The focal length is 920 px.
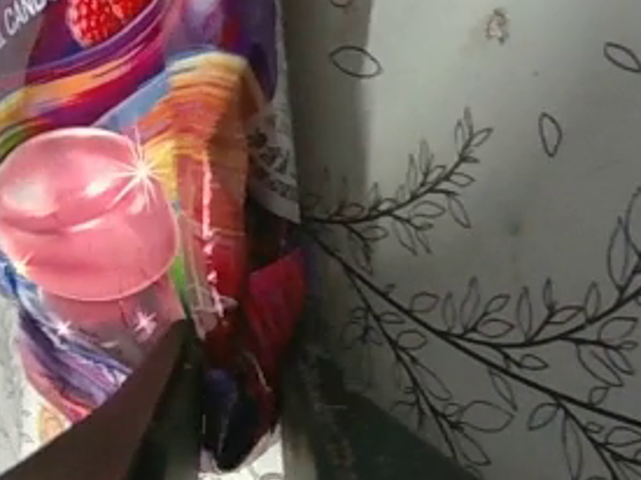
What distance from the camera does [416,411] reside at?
0.14m

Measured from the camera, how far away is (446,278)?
0.13 m

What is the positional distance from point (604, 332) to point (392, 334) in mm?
37

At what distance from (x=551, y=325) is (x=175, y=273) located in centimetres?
5.9

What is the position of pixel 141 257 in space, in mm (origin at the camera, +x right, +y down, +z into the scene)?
(-30, 3, 150)

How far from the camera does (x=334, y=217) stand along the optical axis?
145 mm

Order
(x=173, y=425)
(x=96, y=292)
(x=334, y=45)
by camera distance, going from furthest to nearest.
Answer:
(x=96, y=292) → (x=334, y=45) → (x=173, y=425)

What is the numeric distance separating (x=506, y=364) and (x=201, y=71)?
5.7 centimetres

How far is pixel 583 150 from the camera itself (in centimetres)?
10.8

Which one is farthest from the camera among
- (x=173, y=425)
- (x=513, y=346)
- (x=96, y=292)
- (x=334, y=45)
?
(x=96, y=292)

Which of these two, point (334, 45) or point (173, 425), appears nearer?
point (173, 425)

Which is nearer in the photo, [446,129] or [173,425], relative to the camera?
[173,425]

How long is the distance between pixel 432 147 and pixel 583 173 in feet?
0.08

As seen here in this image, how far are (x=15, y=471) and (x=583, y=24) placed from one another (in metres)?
0.08

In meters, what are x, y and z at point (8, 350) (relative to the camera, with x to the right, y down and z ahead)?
(-0.097, 0.034, 0.278)

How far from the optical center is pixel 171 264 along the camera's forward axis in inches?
5.69

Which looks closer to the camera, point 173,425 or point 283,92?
point 173,425

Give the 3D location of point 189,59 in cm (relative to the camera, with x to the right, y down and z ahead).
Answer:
(-1.9, -2.6, 12.8)

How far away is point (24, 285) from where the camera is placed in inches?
7.10

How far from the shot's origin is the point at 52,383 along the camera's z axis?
0.20 m

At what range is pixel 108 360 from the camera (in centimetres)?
17.2

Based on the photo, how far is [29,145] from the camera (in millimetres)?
160

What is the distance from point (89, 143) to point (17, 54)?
0.02 meters
